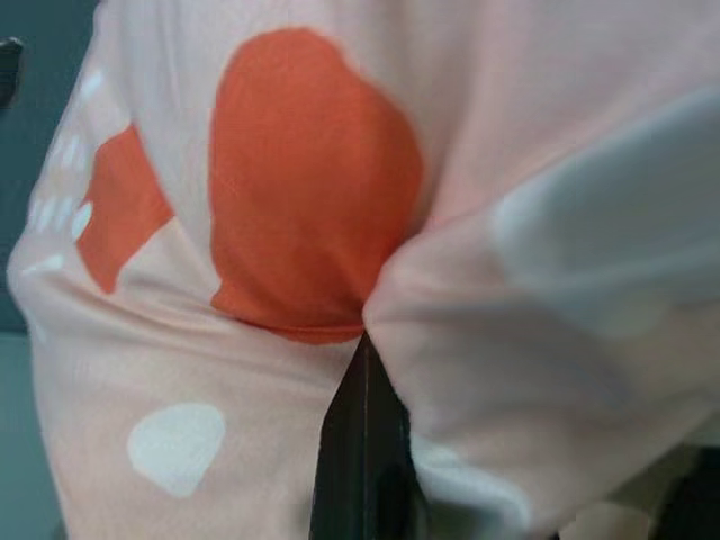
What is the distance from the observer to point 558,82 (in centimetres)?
6.6

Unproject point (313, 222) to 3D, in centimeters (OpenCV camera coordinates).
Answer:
(-0.8, -0.7, 7.8)

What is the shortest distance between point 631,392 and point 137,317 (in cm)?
10.5

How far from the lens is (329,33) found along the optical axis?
65mm

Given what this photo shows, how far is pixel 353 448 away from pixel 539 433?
0.094 ft

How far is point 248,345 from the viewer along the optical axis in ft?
0.335

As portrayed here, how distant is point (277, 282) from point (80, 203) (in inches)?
2.74

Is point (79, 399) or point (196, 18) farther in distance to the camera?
point (79, 399)

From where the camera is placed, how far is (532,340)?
0.224 ft

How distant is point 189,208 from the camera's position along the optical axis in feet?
0.291

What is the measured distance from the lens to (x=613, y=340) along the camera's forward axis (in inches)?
2.65

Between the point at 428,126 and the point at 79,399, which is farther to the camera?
the point at 79,399

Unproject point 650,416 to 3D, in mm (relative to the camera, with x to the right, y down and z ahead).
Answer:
(47, 25, 74)

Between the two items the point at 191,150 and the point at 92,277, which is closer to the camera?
the point at 191,150

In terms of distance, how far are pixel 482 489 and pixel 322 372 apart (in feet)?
0.136

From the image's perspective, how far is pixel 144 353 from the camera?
10.9 cm

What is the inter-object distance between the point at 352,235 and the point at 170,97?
0.041 metres

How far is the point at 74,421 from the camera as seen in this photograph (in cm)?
11.6

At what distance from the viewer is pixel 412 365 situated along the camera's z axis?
0.234 feet

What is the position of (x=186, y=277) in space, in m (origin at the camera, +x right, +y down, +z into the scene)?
(-0.039, 0.003, 0.101)

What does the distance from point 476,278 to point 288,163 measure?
35 mm
